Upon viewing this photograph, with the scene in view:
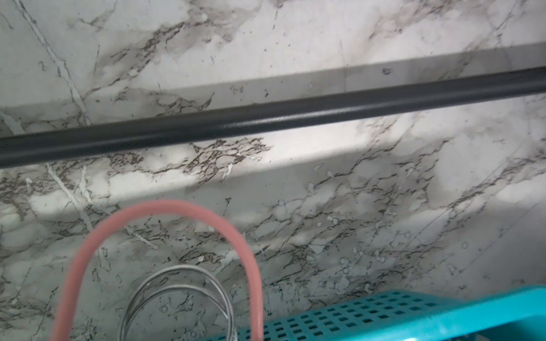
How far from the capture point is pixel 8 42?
188 mm

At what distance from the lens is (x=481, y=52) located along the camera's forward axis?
0.806 feet

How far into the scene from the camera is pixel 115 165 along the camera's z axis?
19.7 centimetres

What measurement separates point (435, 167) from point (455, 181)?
2.1cm

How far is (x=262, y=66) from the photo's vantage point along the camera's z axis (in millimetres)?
217

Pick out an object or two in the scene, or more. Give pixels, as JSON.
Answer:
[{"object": "pink hanger hook", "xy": [158, 209]}]

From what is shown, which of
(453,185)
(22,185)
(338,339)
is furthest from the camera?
(453,185)

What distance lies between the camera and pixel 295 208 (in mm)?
219

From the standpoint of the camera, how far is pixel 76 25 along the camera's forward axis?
0.641ft

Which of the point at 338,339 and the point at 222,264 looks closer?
the point at 338,339

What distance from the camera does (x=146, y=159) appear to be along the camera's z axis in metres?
0.200

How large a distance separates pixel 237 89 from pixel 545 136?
262 millimetres

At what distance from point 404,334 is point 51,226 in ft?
0.765

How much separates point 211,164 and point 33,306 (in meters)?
0.166

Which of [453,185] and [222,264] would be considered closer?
[222,264]

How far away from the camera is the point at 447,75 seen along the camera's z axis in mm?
241

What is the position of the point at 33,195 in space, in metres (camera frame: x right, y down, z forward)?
(-0.174, 0.017, 0.187)

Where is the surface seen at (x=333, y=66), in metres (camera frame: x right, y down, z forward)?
(0.046, -0.074, 0.225)
